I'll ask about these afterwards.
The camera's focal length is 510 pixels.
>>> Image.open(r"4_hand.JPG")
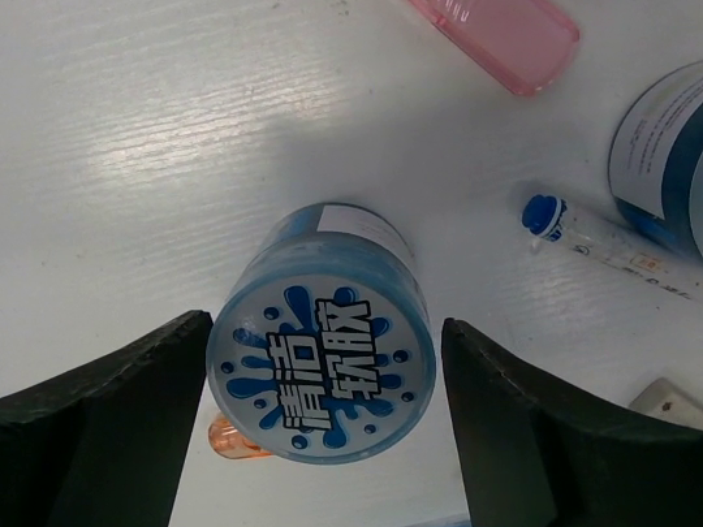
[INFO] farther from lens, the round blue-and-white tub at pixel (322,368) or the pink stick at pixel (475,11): pink stick
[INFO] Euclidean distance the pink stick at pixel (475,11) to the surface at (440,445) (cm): 17.6
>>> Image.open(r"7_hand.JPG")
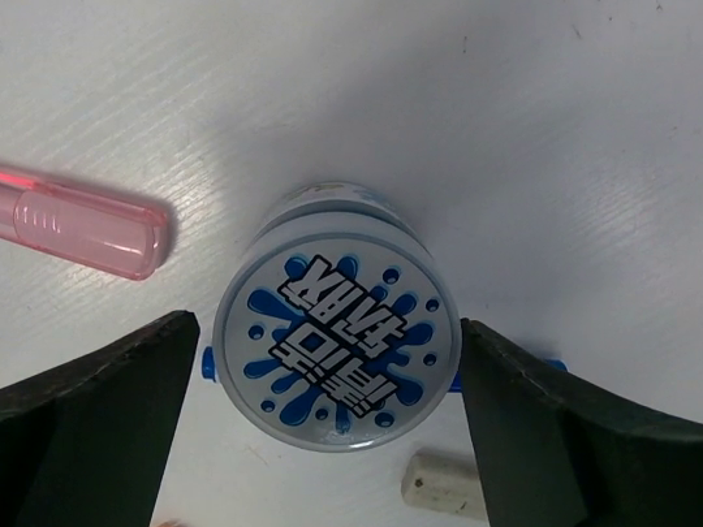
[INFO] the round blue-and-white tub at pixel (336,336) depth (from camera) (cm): 12.8
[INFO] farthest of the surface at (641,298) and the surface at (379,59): surface at (641,298)
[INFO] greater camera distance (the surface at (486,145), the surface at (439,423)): surface at (439,423)
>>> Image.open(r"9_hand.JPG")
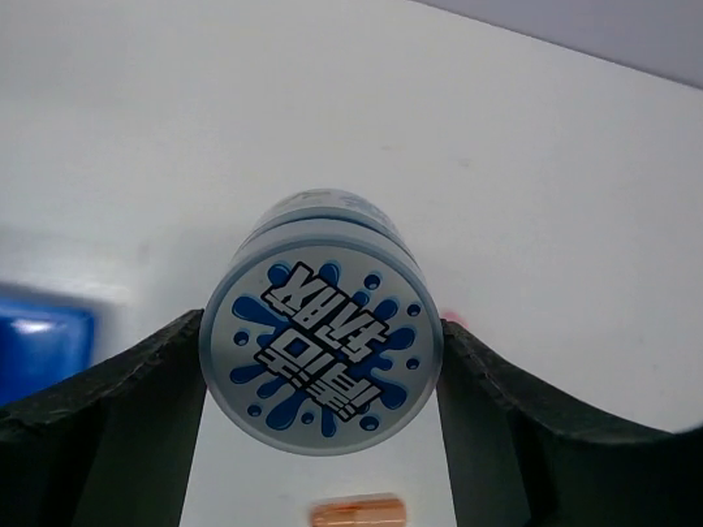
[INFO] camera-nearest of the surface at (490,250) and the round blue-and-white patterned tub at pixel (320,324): round blue-and-white patterned tub at pixel (320,324)
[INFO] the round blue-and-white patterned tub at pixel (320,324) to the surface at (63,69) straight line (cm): 36.4
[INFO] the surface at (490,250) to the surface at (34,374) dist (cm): 39.7
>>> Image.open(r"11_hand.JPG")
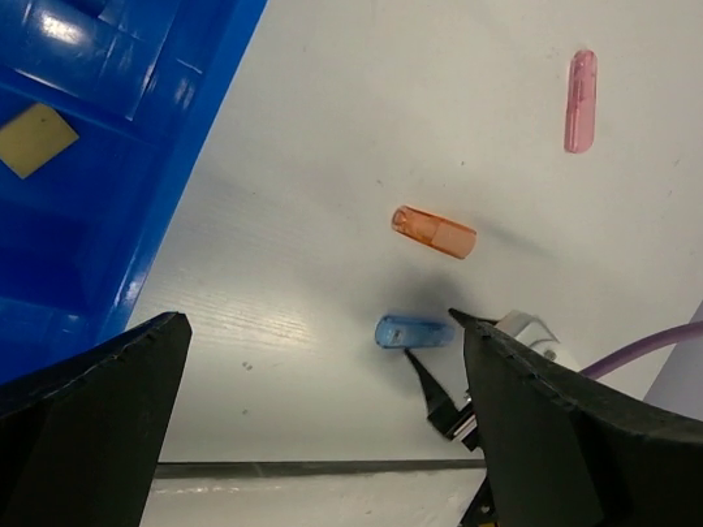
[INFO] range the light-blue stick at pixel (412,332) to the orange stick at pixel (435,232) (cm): 9.0
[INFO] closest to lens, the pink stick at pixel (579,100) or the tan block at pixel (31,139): tan block
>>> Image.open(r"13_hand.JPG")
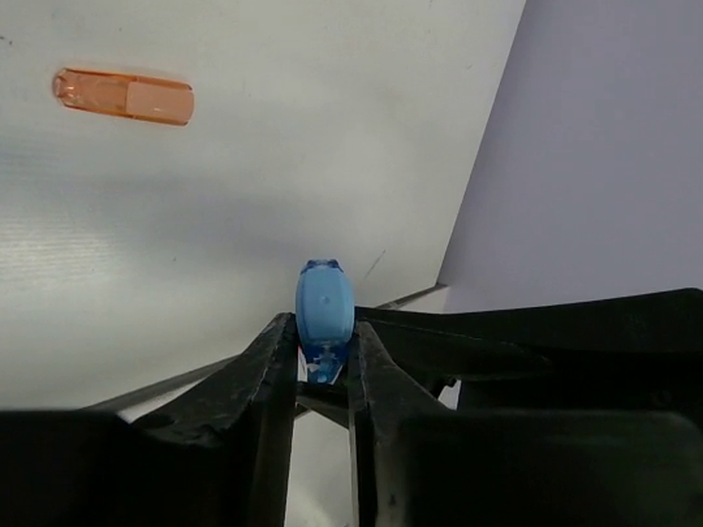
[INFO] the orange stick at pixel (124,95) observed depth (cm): 29.2
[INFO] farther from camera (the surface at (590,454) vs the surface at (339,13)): surface at (339,13)
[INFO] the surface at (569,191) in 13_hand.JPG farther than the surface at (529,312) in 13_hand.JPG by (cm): 60.3
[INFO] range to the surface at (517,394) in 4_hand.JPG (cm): 8.8
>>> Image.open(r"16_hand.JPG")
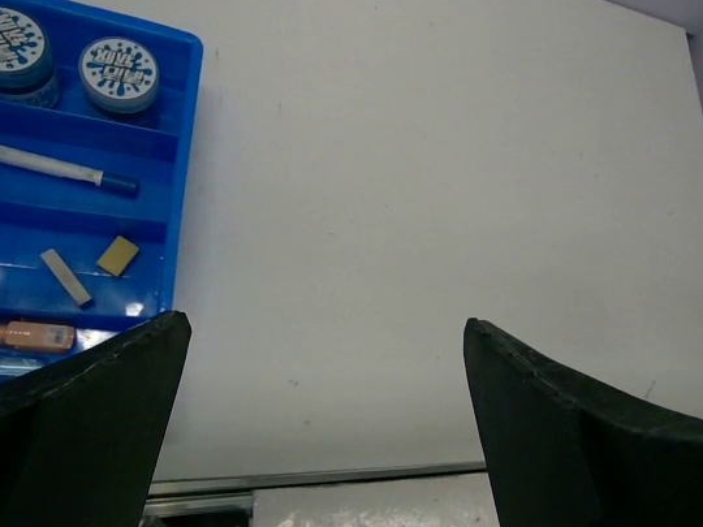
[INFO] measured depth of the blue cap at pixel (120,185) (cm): 46.2
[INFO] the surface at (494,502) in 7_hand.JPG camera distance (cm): 11.4
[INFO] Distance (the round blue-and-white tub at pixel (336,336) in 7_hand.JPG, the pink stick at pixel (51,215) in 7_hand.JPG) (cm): 11.5
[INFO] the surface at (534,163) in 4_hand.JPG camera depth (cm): 18.7
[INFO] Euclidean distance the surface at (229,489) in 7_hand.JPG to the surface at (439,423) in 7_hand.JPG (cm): 9.7
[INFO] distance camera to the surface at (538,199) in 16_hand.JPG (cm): 67.2
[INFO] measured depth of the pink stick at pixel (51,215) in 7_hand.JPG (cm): 17.3
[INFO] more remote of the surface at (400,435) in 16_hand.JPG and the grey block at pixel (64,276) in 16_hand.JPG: surface at (400,435) in 16_hand.JPG
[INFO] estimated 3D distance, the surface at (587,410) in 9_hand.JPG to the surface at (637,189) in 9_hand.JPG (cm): 56.1
